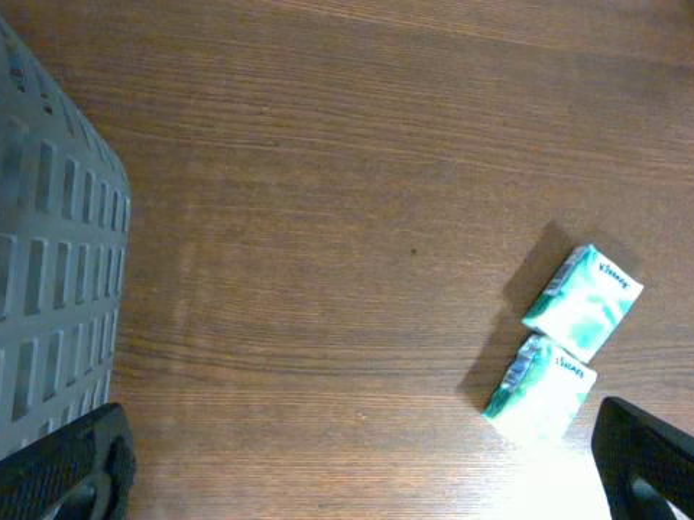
Lateral shift needed to align the end effector with the grey slotted basket at <2, 260> (cm)? Positive means right.
Answer: -11.3
What vertical offset, in the gripper frame, lies between the grey slotted basket at <2, 260> and the gripper's approach axis (cm)? Count up as positive.
Answer: +0.9
Is the grey slotted basket at <2, 260> beyond where the jaws end up after a 8 centimeters advance along their pointing direction? Answer yes or no.
Answer: no
